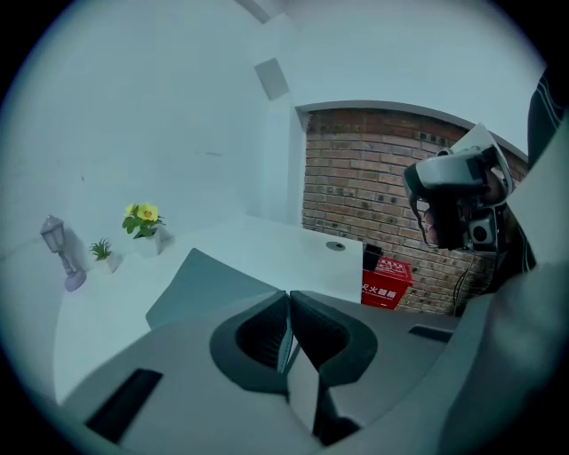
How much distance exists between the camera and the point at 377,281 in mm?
621

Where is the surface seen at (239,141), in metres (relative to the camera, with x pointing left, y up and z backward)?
(0.221, 0.407, -0.564)

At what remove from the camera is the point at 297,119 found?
68.7cm

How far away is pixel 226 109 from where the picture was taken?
0.447m

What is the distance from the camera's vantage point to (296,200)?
0.878 meters

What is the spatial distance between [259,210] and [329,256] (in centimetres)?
55.7

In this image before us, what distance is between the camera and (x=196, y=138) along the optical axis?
1.282ft

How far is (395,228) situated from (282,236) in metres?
0.703

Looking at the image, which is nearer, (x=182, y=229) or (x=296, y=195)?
(x=182, y=229)

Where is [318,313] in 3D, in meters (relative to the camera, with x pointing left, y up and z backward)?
(-0.020, -0.052, -0.070)

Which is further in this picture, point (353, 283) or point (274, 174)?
point (274, 174)

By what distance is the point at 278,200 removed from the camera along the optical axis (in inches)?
31.49

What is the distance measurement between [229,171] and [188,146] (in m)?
0.214

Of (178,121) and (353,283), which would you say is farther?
(178,121)

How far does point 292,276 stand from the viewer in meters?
0.284

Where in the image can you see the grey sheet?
[201, 285]

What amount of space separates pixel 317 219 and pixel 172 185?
832 millimetres

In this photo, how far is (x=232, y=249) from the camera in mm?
375
